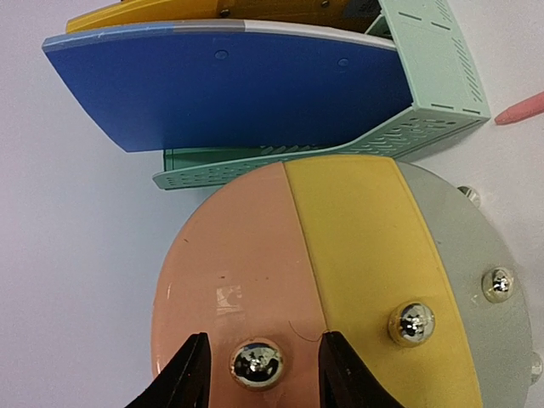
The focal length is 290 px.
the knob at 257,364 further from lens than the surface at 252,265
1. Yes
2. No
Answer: 2.
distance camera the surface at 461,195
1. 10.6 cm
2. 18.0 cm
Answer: 2.
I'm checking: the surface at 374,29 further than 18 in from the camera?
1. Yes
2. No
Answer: 2.
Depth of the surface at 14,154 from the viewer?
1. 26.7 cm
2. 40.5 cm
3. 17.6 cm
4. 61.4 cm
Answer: 2.
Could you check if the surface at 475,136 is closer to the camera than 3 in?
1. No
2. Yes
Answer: 1.
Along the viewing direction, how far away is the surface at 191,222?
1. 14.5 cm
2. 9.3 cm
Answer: 1.
